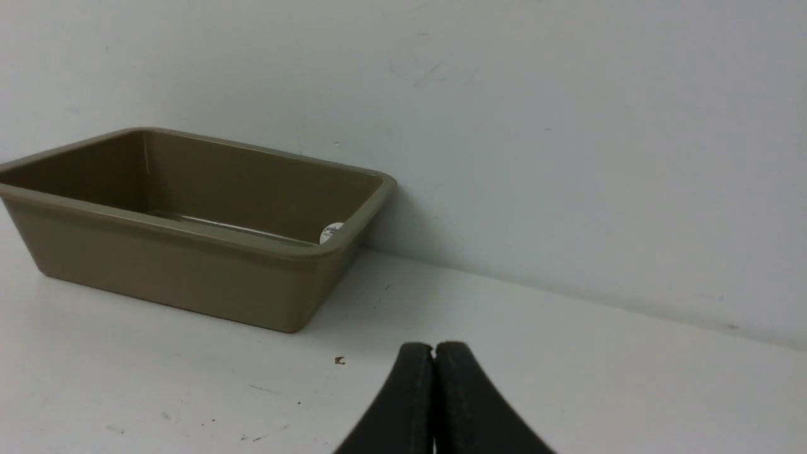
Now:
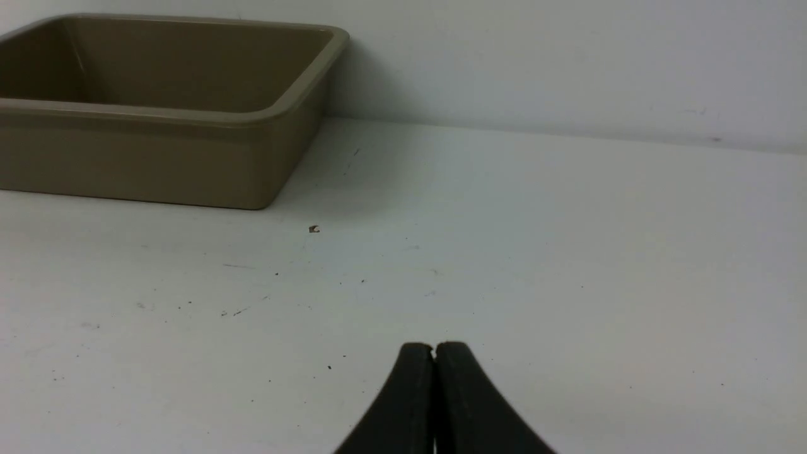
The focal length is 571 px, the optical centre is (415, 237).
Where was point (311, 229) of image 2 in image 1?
[337, 360]
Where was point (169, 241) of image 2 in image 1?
[202, 353]
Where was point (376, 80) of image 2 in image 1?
[414, 223]
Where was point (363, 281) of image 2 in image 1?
hidden
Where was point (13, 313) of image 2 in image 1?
[43, 406]
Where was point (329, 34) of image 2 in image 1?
[379, 180]
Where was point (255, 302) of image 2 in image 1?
[274, 429]
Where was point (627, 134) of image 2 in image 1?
[645, 306]
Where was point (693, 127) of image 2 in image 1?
[709, 310]
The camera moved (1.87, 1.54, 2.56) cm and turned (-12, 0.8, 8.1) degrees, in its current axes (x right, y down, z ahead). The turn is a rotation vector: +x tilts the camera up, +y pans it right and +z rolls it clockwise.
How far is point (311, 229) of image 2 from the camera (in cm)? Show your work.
In image 1: (337, 360)
Lens distortion: small
Without the rotation = (337, 360) rotated by (12, -0.8, -8.1) degrees = (340, 249)
Disparity in x = 340 - 311 = 29 px
Pixels from centre = 340 - 415 = -75 px
Depth = (focal length * move right - pixels from centre * move ahead) / disparity = (571 * 1.87 - (-75) * 2.56) / 29 = (1067.77 - (-192)) / 29 = 1259.77 / 29 = 43.4 cm
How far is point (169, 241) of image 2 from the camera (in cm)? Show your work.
In image 1: (202, 353)
Lens distortion: small
Without the rotation = (202, 353) rotated by (12, -0.8, -8.1) degrees = (208, 261)
Disparity in x = 208 - 169 = 39 px
Pixels from centre = 208 - 415 = -207 px
Depth = (focal length * move right - pixels from centre * move ahead) / disparity = (571 * 1.87 - (-207) * 2.56) / 39 = (1067.77 - (-529.92)) / 39 = 1597.69 / 39 = 41.0 cm
